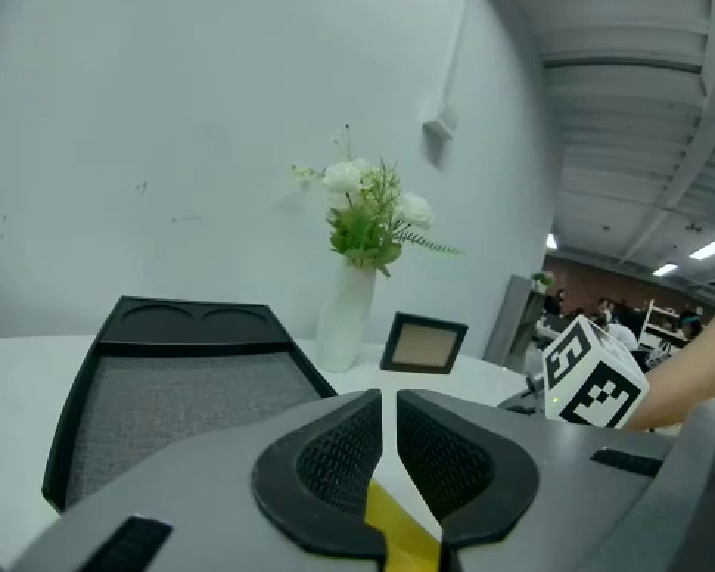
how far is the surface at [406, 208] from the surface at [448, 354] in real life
~11.9 inches
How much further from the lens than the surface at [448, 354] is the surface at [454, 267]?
~12.5 inches
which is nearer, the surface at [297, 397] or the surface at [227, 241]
the surface at [297, 397]
